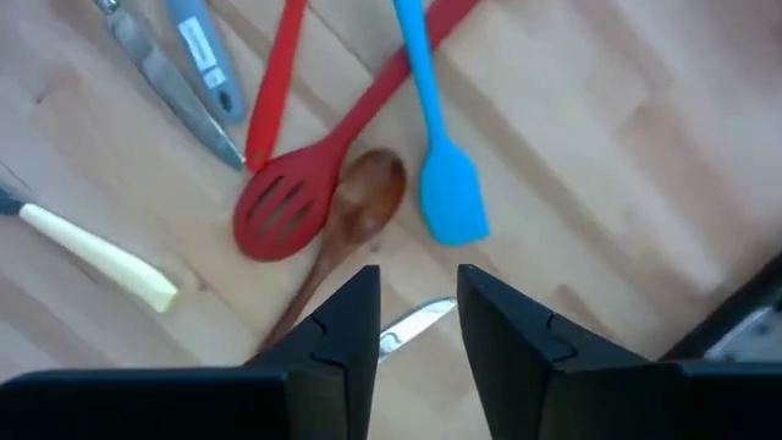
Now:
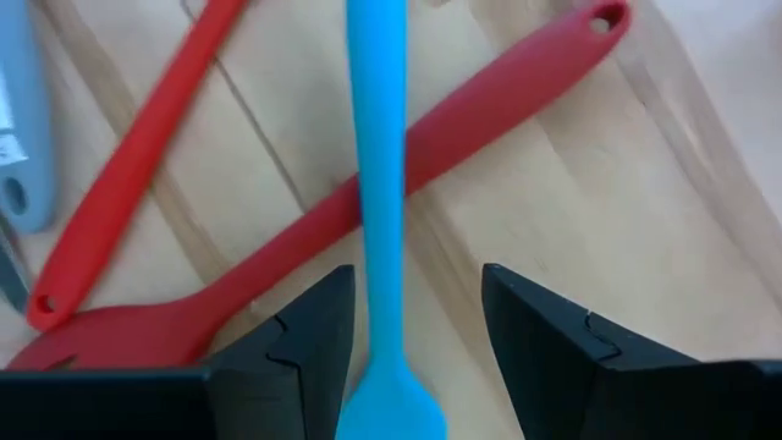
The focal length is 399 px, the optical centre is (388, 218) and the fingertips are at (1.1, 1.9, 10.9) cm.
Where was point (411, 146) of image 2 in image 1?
[428, 22]
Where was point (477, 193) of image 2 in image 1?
[466, 43]
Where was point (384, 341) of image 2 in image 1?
[436, 135]
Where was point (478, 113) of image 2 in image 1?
out of view
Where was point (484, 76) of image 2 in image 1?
out of view
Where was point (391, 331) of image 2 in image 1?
[439, 125]
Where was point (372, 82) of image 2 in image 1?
out of view
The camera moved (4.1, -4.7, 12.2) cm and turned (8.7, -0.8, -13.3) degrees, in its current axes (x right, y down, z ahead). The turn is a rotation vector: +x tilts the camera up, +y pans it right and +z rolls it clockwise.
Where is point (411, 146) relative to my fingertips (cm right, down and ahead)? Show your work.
In image 1: (428, 22)
Lens distortion: small
With the camera's turn undone = (428, 22) rotated by (-8.7, 0.8, 13.3) degrees = (466, 106)
Disparity in x = 466 - 411 = 55 px
Pixels from centre = 466 - 388 = 78 px
Depth = (focal length * move right - pixels from centre * move ahead) / disparity = (399 * 4.1 - 78 * 12.2) / 55 = (1635.9 - 951.6) / 55 = 684.3 / 55 = 12.4 cm
Right of the camera = (x - centre x) * depth / focal length = (411 - 388) * 12.4 / 399 = 0.7 cm
Down from the camera = (y - centre y) * depth / focal length = (146 - 218) * 12.4 / 399 = -2.2 cm
Offset = (right, down, depth) - fingertips = (0.7, -2.2, 12.4) - (1.1, 1.9, 10.9) = (-0.4, -4.1, 1.5) cm
Between the fingers? no
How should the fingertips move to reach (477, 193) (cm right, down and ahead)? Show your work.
In image 1: (466, 43)
Lens distortion: small
With the camera's turn undone = (466, 43) rotated by (-8.7, 0.8, 13.3) degrees = (498, 132)
Disparity in y = 132 - 193 = -61 px
Pixels from centre = 132 - 218 = -86 px
Depth = (focal length * move down - pixels from centre * move ahead) / disparity = (399 * (-4.7) - (-86) * 12.2) / (-61) = (-1875.3 - (-1049.2)) / (-61) = -826.1 / (-61) = 13.5 cm
Right of the camera = (x - centre x) * depth / focal length = (477 - 388) * 13.5 / 399 = 3.0 cm
Down from the camera = (y - centre y) * depth / focal length = (193 - 218) * 13.5 / 399 = -0.8 cm
Offset = (right, down, depth) - fingertips = (3.0, -0.8, 13.5) - (1.1, 1.9, 10.9) = (1.9, -2.7, 2.6) cm
Between the fingers? no
